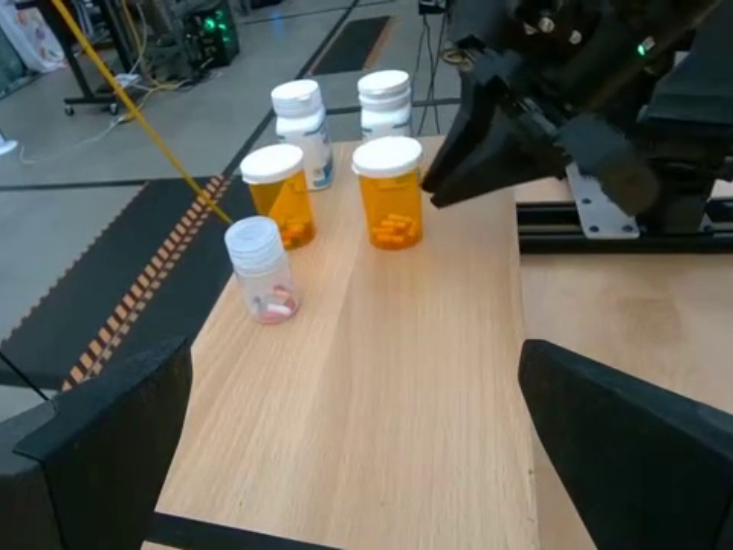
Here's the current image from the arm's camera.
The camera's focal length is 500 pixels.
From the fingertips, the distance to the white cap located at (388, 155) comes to 23cm.
